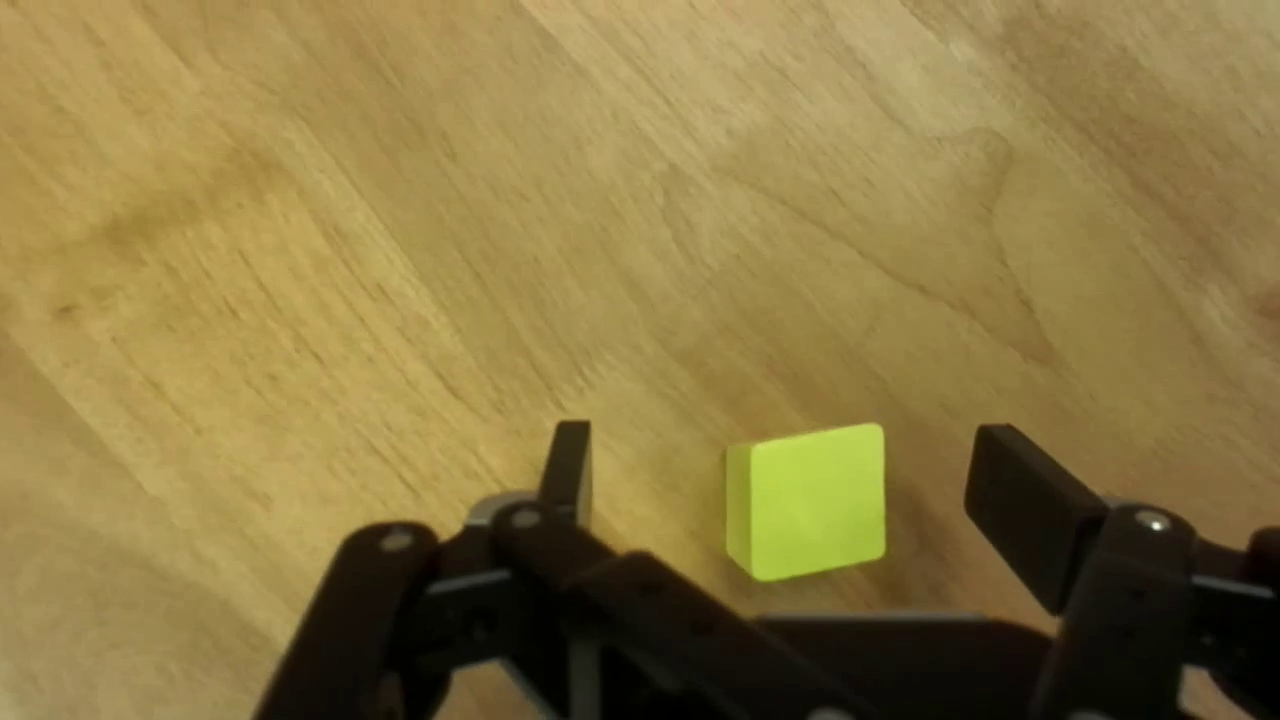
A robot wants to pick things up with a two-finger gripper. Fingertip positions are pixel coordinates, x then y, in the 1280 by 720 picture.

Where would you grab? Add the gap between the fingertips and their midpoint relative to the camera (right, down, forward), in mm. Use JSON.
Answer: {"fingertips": [[682, 491], [888, 489]], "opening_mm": 50, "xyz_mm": [35, 31, 178]}

